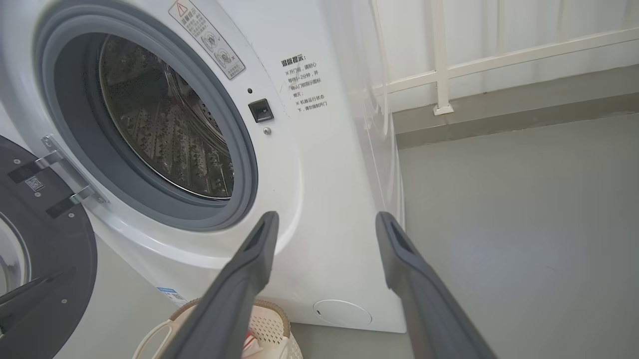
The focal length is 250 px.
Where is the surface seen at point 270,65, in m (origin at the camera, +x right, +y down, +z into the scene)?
(-0.038, -0.087, 0.190)

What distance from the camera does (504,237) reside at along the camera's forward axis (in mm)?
493

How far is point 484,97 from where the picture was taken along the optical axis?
0.836 metres

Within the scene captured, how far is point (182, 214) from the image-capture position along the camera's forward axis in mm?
388

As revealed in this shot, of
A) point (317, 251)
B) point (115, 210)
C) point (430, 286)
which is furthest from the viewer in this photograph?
point (115, 210)

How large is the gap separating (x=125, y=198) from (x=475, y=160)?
2.697ft

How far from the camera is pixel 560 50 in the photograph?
0.678m

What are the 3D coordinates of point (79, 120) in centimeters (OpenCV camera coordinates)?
(-34.1, -8.0, 33.5)

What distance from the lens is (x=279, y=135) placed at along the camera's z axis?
0.802 ft

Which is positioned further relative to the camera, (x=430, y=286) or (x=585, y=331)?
(x=585, y=331)

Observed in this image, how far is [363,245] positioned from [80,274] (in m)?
0.439

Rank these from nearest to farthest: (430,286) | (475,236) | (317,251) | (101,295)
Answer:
(430,286), (317,251), (475,236), (101,295)

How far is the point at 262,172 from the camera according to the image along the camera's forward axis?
281mm

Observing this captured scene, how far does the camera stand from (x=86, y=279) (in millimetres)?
373

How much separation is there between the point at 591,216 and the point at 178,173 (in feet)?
2.775

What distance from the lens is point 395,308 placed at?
354 mm

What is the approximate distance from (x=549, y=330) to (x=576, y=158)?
17.98 inches

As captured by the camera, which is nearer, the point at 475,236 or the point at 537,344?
the point at 537,344

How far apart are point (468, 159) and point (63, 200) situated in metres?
0.900

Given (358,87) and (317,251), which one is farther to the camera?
(317,251)

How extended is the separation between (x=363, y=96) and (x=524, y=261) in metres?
0.467

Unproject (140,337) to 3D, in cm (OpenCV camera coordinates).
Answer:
(-43.8, 39.3, 57.8)

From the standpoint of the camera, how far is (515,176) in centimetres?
60.3
